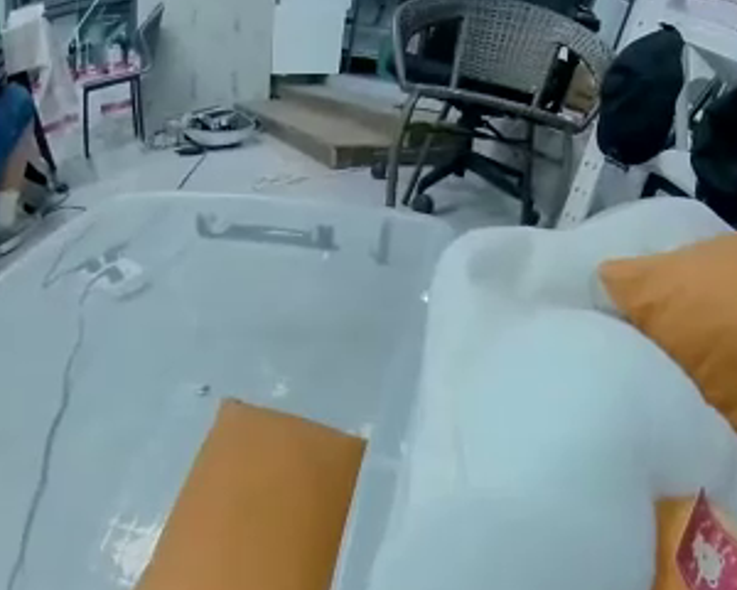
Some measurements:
Q1. closer one? the surface at (340, 114) / the surface at (657, 232)
A1. the surface at (657, 232)

Q2. Under 60 centimetres from the camera, the surface at (217, 497)? Yes or no?
A2. yes

Q3. need distance the surface at (485, 392) to the surface at (698, 224)
A3. 32.9 centimetres

Q4. camera to the surface at (269, 158) distance pls
A4. 180.5 centimetres

Q5. The surface at (698, 224) vs the surface at (485, 392), which is nearer the lens?
A5. the surface at (485, 392)

Q6. how far away is the surface at (637, 114) from the camera in this shot
A6. 54.0 centimetres

Q7. The surface at (269, 158) from the surface at (217, 497), distance?
A7. 168.9 centimetres

